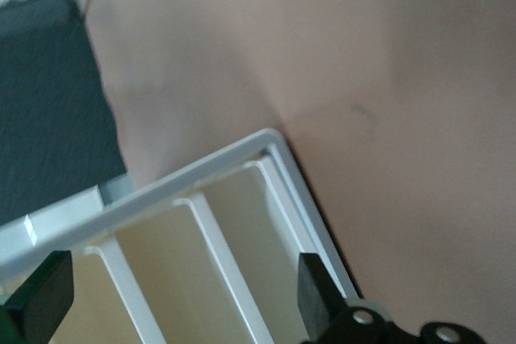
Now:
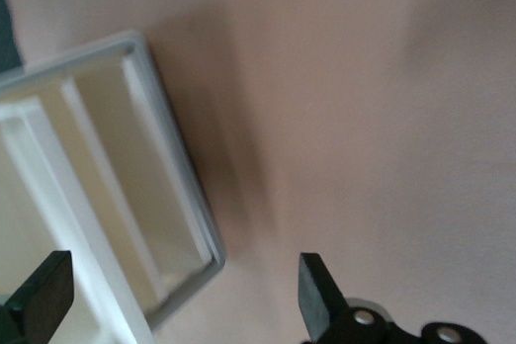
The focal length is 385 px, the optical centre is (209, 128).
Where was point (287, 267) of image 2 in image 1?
out of view
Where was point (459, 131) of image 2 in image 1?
out of view
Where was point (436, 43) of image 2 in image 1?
out of view
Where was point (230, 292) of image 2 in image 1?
out of view
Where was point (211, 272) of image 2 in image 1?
out of view
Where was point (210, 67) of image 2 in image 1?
[392, 163]
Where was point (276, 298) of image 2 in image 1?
out of view
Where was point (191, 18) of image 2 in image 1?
[356, 100]
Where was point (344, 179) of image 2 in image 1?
out of view
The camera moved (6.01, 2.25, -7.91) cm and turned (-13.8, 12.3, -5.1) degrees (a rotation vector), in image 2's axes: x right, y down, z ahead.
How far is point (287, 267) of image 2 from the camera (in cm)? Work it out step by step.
Match in image 1: out of view, so can't triangulate
Estimated depth ≈ 36.8 cm
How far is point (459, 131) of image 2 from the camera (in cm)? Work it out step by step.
Match in image 1: out of view, so can't triangulate
Estimated depth ≈ 20.2 cm
